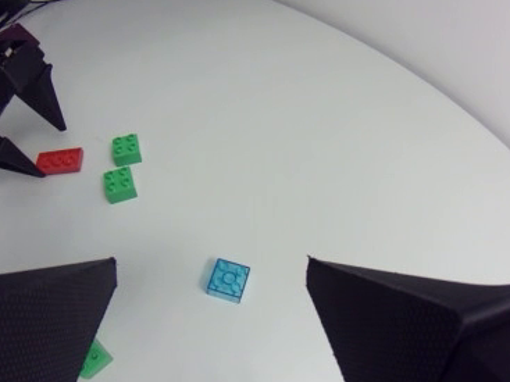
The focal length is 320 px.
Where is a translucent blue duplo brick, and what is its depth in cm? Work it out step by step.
Pixel: (229, 277)
Edges: (222, 298), (233, 262)
Apparent size = √((233 − 222)² + (298 − 262)²) = 38 px
True size ≈ 3.4 cm
Depth = focal length × true size ÷ apparent size = 320 × 3.4 ÷ 38 = 28.6 cm
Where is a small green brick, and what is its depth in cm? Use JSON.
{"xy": [118, 178], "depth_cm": 33.4}
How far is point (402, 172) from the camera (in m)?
0.365
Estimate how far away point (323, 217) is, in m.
0.328
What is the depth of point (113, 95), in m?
0.451
